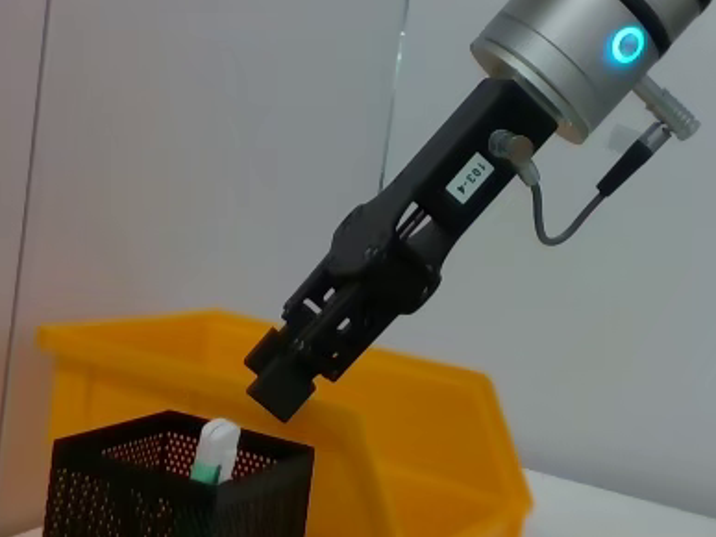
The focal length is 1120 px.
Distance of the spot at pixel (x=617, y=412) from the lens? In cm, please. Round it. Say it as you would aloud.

Eighty-nine centimetres

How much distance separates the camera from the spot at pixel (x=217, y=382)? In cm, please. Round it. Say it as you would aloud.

Fifty-one centimetres

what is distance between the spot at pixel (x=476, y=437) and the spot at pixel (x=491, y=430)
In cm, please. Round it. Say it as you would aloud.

One centimetre

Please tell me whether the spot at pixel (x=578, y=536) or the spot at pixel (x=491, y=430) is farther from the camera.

The spot at pixel (x=578, y=536)

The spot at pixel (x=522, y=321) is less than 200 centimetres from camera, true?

Yes

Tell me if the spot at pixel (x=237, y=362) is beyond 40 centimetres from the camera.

Yes

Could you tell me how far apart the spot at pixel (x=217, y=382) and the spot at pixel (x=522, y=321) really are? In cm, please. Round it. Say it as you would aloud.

Forty-five centimetres

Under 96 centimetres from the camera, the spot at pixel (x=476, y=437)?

Yes

